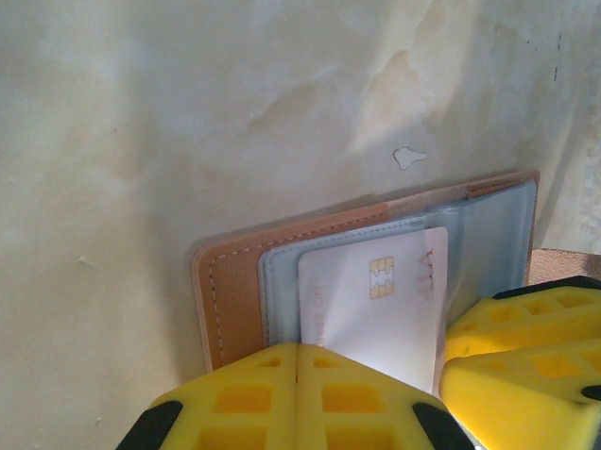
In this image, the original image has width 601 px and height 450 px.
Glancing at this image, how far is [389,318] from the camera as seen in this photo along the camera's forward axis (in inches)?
4.23

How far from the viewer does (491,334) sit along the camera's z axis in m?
0.126

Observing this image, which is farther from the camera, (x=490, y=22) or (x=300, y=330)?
(x=490, y=22)

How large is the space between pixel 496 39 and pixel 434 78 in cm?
4.2

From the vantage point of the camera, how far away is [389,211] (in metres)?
0.109

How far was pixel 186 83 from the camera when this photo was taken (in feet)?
0.235

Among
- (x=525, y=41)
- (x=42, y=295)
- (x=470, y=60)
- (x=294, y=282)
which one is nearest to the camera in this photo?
(x=42, y=295)

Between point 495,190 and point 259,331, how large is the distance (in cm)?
10.9

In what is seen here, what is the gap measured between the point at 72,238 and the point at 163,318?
2.4 centimetres

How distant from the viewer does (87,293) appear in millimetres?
67

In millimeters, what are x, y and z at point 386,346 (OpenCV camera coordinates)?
(25, 36, 108)

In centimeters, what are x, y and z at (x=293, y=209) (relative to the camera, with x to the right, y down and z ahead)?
(-0.2, -0.4, 9.3)

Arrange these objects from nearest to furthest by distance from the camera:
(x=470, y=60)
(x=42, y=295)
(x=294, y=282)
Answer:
(x=42, y=295)
(x=294, y=282)
(x=470, y=60)

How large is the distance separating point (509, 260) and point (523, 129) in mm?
58

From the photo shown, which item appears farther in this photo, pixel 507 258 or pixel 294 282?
pixel 507 258

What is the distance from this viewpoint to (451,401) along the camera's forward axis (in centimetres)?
11.5

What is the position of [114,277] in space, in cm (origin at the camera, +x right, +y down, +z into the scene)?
(-3.5, 1.0, 6.9)

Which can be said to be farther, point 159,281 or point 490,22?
point 490,22

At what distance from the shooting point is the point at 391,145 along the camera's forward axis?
0.365 feet

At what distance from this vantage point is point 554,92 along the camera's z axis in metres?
0.176

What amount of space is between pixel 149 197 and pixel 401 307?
0.250ft

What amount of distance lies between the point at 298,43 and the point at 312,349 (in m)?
0.071

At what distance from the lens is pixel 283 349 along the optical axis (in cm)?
8.6
